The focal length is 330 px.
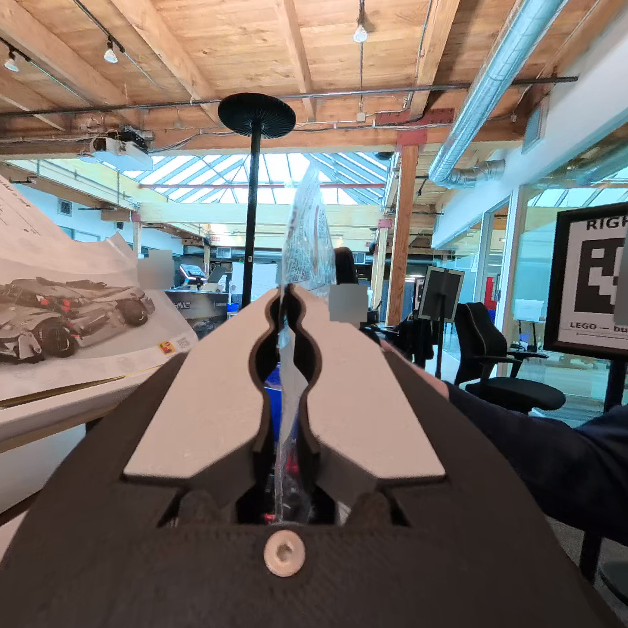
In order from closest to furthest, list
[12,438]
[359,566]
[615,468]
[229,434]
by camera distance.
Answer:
1. [359,566]
2. [229,434]
3. [12,438]
4. [615,468]

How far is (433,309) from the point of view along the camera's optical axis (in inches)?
78.76

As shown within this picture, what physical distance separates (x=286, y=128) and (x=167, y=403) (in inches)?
80.26

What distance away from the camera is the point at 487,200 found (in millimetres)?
5086

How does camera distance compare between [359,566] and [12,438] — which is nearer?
[359,566]

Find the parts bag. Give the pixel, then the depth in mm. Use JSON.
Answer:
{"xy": [309, 243], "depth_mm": 144}

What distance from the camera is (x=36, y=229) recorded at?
1.197ft

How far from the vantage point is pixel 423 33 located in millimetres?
3232

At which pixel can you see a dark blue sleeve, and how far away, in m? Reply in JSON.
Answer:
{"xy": [560, 462], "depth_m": 0.393}

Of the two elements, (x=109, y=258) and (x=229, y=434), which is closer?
(x=229, y=434)

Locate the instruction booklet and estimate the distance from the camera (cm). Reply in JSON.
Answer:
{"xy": [19, 312], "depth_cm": 25.4}

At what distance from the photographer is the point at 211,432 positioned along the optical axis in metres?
0.07

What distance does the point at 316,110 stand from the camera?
4.32m

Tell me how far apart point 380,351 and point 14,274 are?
0.34 metres

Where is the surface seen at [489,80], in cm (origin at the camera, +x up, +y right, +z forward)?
(171.1, 127.7, 262.7)

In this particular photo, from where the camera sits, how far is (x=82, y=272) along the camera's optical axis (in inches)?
14.06

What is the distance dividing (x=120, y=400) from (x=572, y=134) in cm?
407.9

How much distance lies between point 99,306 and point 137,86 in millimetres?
5145

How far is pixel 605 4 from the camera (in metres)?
2.79

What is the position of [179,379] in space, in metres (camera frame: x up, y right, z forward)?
(-0.017, -0.035, 0.082)
